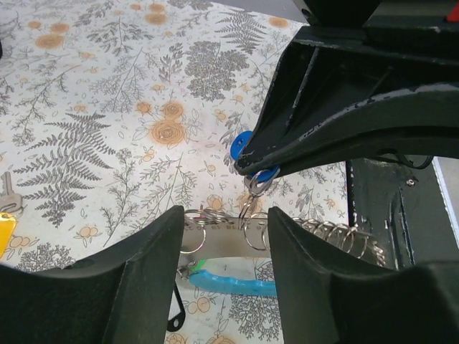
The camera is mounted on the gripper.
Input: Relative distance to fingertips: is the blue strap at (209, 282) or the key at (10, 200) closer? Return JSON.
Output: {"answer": "blue strap"}
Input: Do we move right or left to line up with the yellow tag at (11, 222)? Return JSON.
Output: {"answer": "left"}
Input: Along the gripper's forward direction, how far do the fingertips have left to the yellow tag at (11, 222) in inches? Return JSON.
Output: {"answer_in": 2}
